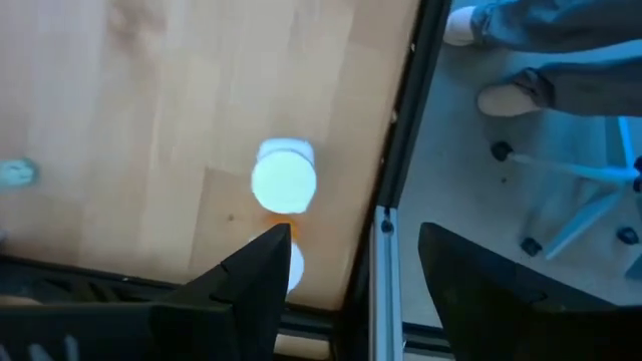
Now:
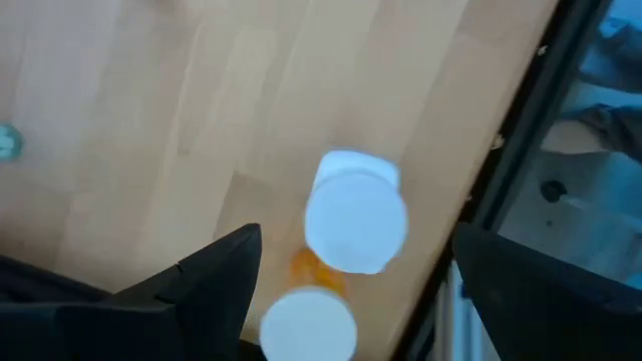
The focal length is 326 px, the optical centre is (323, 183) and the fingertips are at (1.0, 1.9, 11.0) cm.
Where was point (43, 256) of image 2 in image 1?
[68, 255]
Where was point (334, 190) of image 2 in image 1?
[267, 165]
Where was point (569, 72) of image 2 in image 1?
[431, 64]
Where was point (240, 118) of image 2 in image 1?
[202, 128]
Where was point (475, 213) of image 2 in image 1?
[386, 171]
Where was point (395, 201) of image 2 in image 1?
[306, 165]
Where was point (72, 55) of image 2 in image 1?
[66, 97]
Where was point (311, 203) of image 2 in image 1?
[254, 177]
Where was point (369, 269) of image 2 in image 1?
[298, 210]
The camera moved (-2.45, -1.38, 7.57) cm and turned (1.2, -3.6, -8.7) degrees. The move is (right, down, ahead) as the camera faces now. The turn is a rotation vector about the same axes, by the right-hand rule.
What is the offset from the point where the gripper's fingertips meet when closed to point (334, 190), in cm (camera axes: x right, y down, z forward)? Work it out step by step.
In image 1: (267, 165)
Lens distortion: small
Without the rotation = (267, 165) rotated by (-1.2, 3.6, 8.7) degrees = (291, 165)
Disparity in x = 291 - 334 = -43 px
Pixels from centre = 291 - 323 = -32 px
Depth = (focal length × move right - pixels from centre × move ahead) / disparity = (326 × (-2.45) - (-32) × 7.57) / (-43) = (-798.7 - (-242.24)) / (-43) = -556.46 / (-43) = 12.9 cm
Right of the camera = (x - centre x) × depth / focal length = (334 - 323) × 12.9 / 326 = 0.4 cm
Down from the camera = (y - centre y) × depth / focal length = (190 - 183) × 12.9 / 326 = 0.3 cm
From the fingertips = (right, down, depth) - fingertips = (0.4, 0.3, 12.9) - (1.0, 1.9, 11.0) = (-0.6, -1.6, 1.9) cm
Between the fingers? no
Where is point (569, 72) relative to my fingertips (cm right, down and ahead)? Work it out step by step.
In image 1: (431, 64)
Lens distortion: small
Without the rotation = (431, 64) rotated by (-1.2, 3.6, 8.7) degrees = (470, 88)
Disparity in x = 470 - 569 = -99 px
Pixels from centre = 470 - 323 = 147 px
Depth = (focal length × move right - pixels from centre × move ahead) / disparity = (326 × (-2.45) - 147 × 7.57) / (-99) = (-798.7 - 1112.79) / (-99) = -1911.49 / (-99) = 19.3 cm
Right of the camera ≈ 14.8 cm
Down from the camera ≈ -6.7 cm
From the fingertips = (right, down, depth) - fingertips = (14.8, -6.7, 19.3) - (1.0, 1.9, 11.0) = (13.8, -8.6, 8.3) cm
Between the fingers? no
